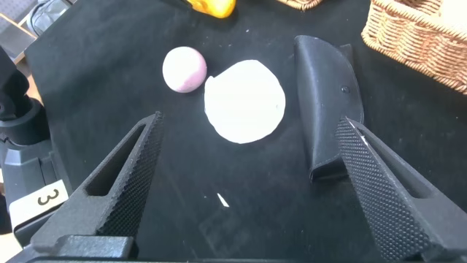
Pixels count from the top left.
Verify: width of the ball @ (184, 66) > 0.1 meters? Write 1 for yes and 0 for no.
Answer: 0
checking depth order, the ball @ (184, 66) or the white tag @ (34, 204) nearer the camera?
Answer: The ball
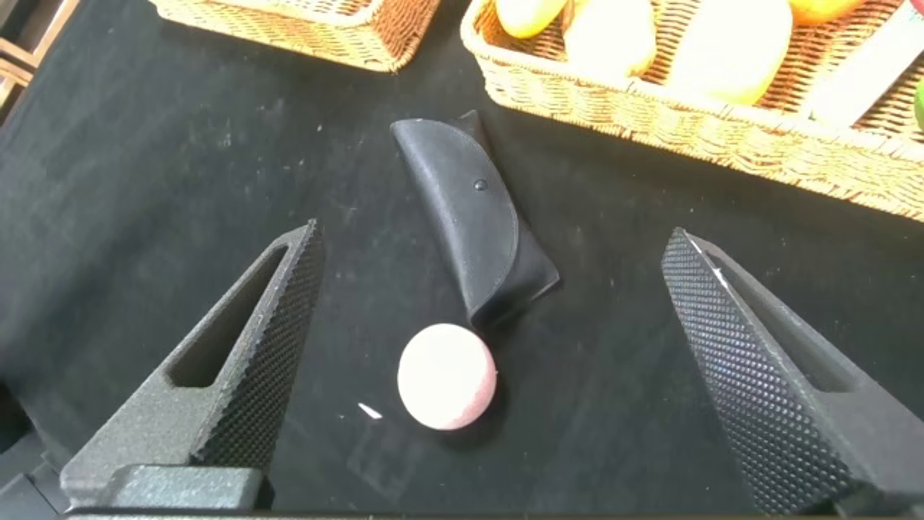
Verify: width of the pale pink bun @ (448, 374) > 0.038 meters? Write 1 for yes and 0 for no.
Answer: 1
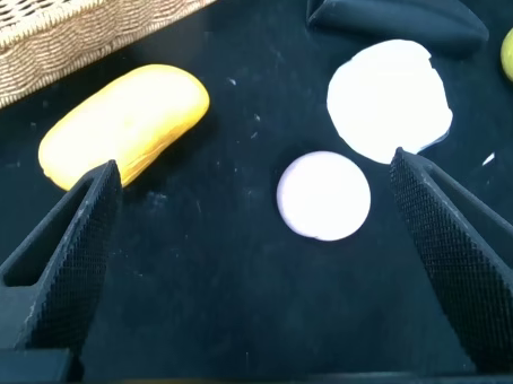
Verify: width of the yellow loaf @ (133, 118) > 0.024 meters? Write 1 for yes and 0 for no.
Answer: 1
